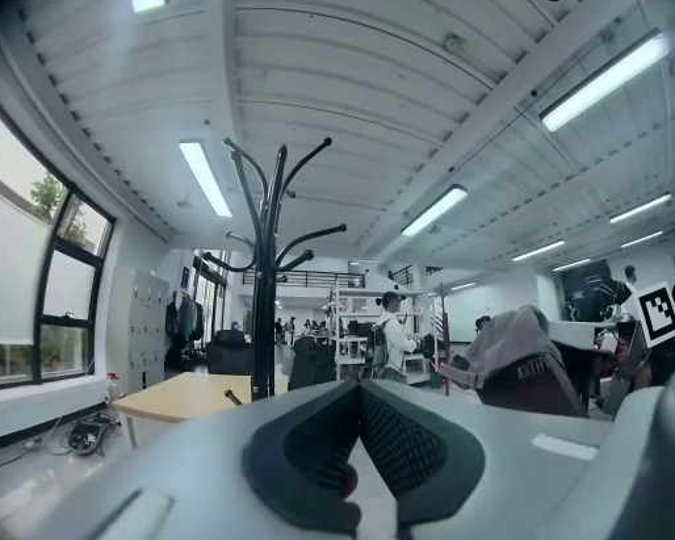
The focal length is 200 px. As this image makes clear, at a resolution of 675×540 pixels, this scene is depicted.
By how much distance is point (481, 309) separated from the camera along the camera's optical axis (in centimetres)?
462.8

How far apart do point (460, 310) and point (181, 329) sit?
276.79 inches

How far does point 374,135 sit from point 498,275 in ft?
16.36

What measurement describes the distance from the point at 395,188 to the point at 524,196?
187.6 cm

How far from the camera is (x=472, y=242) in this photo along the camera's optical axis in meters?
3.50

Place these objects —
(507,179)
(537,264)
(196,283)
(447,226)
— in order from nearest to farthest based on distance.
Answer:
1. (507,179)
2. (447,226)
3. (537,264)
4. (196,283)

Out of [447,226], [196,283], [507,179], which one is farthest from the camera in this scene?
[196,283]

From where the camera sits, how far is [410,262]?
4.05 metres

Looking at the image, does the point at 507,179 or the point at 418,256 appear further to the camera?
the point at 418,256

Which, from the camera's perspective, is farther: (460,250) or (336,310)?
(460,250)

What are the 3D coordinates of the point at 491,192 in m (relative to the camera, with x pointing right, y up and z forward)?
(2.006, 1.072, 2.094)

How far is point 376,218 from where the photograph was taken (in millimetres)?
3054

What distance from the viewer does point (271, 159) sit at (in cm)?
192.9

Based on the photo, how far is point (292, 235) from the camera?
3669 millimetres

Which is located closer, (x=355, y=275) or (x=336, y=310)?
(x=336, y=310)

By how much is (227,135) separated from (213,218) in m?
1.92

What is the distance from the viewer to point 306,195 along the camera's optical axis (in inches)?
99.18

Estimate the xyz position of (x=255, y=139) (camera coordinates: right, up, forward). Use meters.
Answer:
(-0.794, 1.241, 1.668)

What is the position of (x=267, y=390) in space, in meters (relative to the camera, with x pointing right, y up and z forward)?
(-0.155, -0.255, 0.370)

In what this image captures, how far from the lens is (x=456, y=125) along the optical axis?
4.494 feet

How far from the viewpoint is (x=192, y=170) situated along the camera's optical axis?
4.911ft

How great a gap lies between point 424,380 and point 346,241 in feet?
9.98

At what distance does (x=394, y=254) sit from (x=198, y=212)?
11.897 feet
